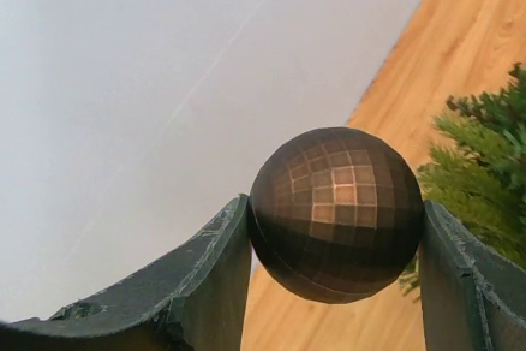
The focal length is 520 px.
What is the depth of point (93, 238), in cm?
46.7
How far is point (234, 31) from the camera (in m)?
0.539
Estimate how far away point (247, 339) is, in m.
0.605
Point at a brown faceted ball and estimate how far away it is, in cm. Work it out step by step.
Position in the image: (338, 206)
Opposite edges: (336, 128), (336, 302)
Size in pixels = 302 - 128 = 174 px
True size: about 4.5 cm
Depth = focal length * true size / size in pixels = 520 * 4.5 / 174 = 13.4 cm
